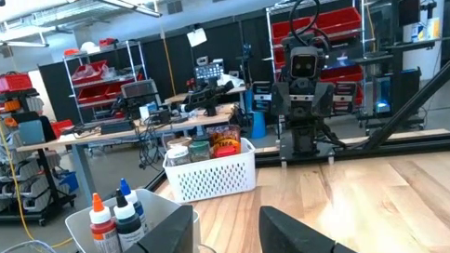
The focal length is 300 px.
how much left or right till im lined up with the blue cap @ (125, 186)
(A) left 13 cm
(B) right 13 cm
A
I need the approach-axis distance from the fingertips to the blue cap @ (125, 186).
(A) 32 cm
(B) 70 cm
A
